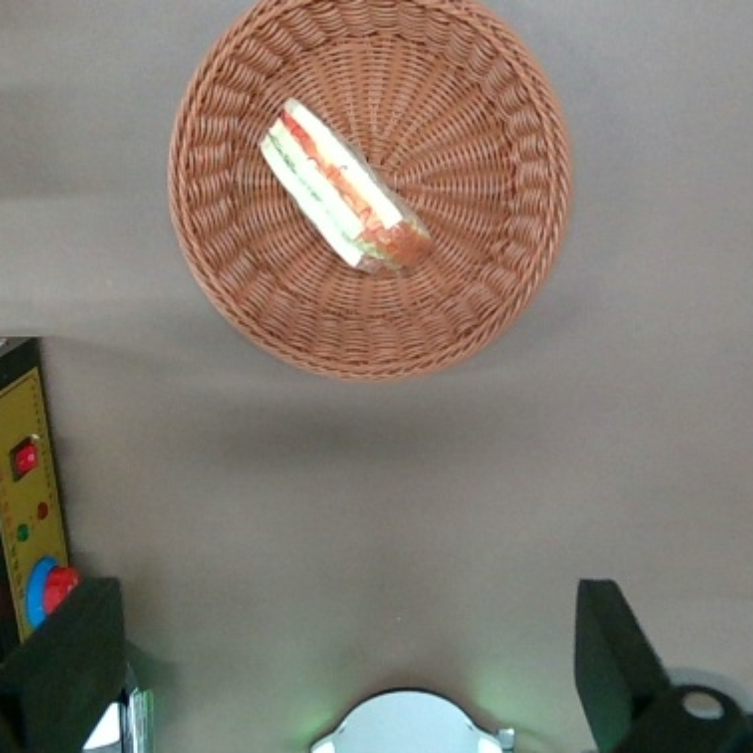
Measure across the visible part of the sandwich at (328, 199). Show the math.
True size ≈ 5.2 cm
Edges: (309, 218), (365, 167)
Apparent size = √((365 - 309)² + (218 - 167)²) = 76 px
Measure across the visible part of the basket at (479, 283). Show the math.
True size ≈ 29.2 cm
Edges: (168, 174), (570, 174)
Apparent size = 570 - 168 = 402 px
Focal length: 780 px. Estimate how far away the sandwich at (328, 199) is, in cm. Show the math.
Depth = focal length × true size / apparent size = 780 × 5.2 / 76 = 53.4 cm
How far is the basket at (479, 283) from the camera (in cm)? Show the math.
Depth = focal length × true size / apparent size = 780 × 29.2 / 402 = 56.7 cm
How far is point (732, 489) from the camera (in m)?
0.695
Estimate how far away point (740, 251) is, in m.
0.636
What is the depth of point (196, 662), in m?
0.737
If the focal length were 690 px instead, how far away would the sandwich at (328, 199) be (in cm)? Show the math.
Depth = focal length × true size / apparent size = 690 × 5.2 / 76 = 47.2 cm
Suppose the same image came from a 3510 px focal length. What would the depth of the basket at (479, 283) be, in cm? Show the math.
Depth = focal length × true size / apparent size = 3510 × 29.2 / 402 = 255.0 cm
